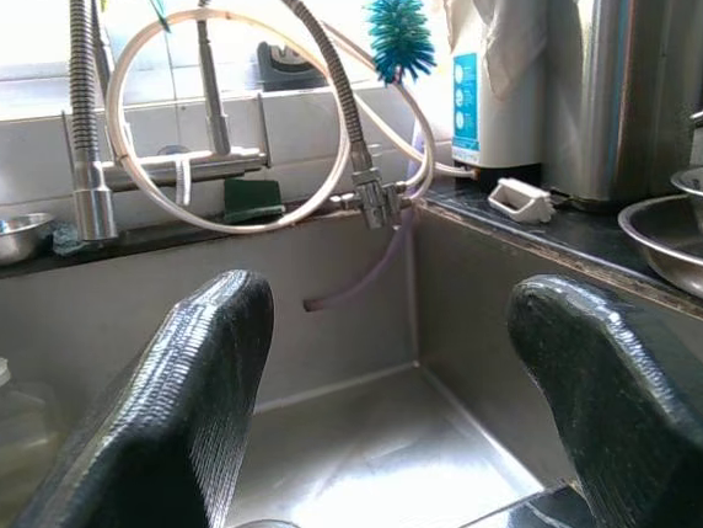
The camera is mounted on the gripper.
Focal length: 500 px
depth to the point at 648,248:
27 cm
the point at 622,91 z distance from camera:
41 cm
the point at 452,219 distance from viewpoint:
50 cm
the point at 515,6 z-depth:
46 cm
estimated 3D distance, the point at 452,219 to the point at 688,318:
25 cm
